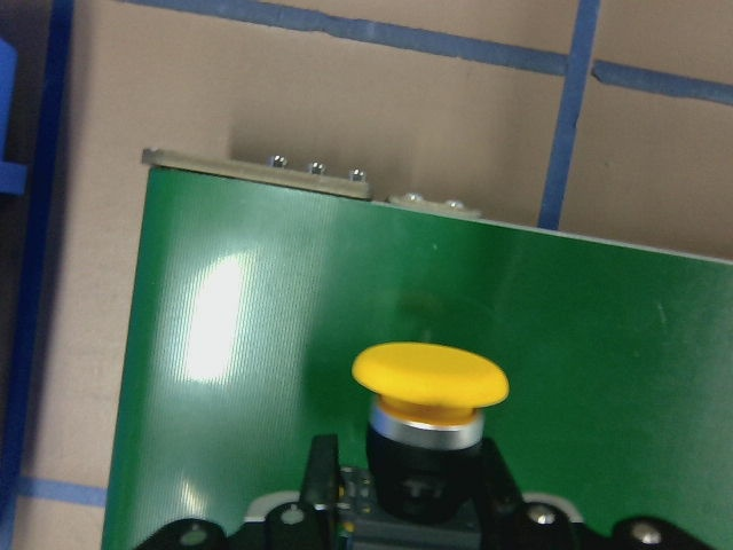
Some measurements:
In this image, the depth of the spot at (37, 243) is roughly 25.3 cm.
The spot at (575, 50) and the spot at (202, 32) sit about 17.4 cm from each other.
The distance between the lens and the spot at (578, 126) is 25.1 cm.
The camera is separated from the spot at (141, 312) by 18.8 cm.
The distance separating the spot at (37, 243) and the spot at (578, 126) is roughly 26.3 cm.
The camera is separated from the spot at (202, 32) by 24.6 cm.
